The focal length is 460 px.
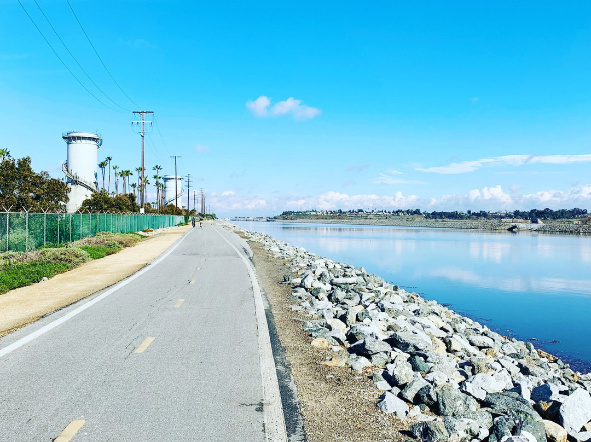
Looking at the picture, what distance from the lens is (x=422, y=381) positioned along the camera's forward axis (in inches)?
219

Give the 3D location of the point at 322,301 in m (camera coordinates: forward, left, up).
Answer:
(11.53, -0.67, -2.03)

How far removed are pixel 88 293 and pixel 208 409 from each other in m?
8.15

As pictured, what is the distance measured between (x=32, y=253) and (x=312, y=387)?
17330 mm

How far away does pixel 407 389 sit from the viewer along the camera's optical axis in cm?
538

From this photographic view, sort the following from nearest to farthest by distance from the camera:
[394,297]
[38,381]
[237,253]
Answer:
[38,381]
[394,297]
[237,253]

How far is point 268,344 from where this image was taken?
7305 mm

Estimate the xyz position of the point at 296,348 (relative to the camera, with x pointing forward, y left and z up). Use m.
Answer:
(7.29, -0.02, -2.04)

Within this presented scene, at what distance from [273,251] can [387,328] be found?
18369 mm

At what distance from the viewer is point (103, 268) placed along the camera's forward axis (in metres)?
17.0

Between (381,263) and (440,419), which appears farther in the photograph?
(381,263)

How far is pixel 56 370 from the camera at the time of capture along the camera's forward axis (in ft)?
18.9

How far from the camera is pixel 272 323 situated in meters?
8.91

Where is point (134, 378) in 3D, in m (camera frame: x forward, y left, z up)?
(5.53, 1.95, -1.91)

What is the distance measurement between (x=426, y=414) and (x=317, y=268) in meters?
12.7

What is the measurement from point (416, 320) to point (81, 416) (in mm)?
7627

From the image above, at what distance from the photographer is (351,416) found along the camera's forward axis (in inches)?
191

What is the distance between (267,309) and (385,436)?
602cm

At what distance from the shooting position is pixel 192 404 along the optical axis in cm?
484

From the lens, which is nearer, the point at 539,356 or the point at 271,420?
the point at 271,420

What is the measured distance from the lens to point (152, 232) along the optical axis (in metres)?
50.7

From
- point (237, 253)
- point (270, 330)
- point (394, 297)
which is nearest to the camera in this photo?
point (270, 330)

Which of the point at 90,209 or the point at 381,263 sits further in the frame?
the point at 90,209
